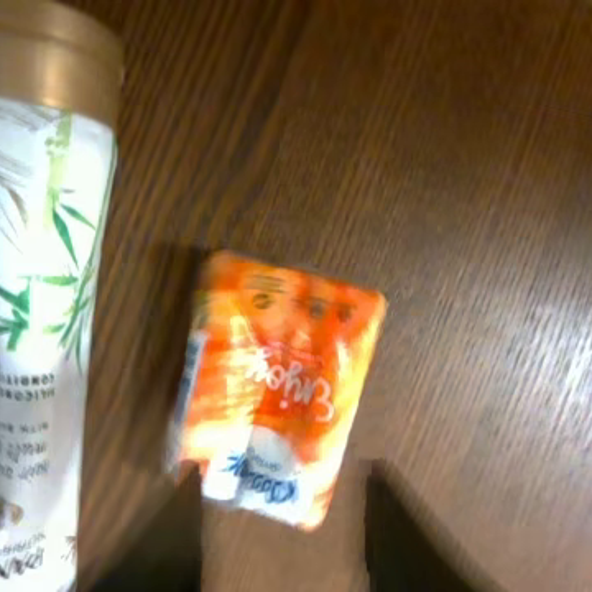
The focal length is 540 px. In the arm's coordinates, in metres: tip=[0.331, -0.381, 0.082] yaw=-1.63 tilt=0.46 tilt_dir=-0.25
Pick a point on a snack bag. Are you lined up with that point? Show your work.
Snack bag: at (285, 323)
Going straight down, the gripper lands at: (255, 417)
Error right in the image ≈ 0.008 m
Error up in the image ≈ 0.028 m
Image right, in the arm's axes = (cos(yaw), sin(yaw)) = (cos(-1.63), sin(-1.63)) = (-0.059, -0.998)
Image up, in the arm's axes = (-sin(yaw), cos(yaw)) = (0.998, -0.059)
Move = error right × image right + error up × image up = 0.008 × (-0.059, -0.998) + 0.028 × (0.998, -0.059) = (0.027, -0.010) m
Goal = tip + move = (0.331, -0.381) + (0.027, -0.010) = (0.358, -0.391) m
Length of the move = √(0.027² + (-0.010)²) = 0.029 m
Lined up (within 0.02 m)? 0.029 ≥ 0.02, so no
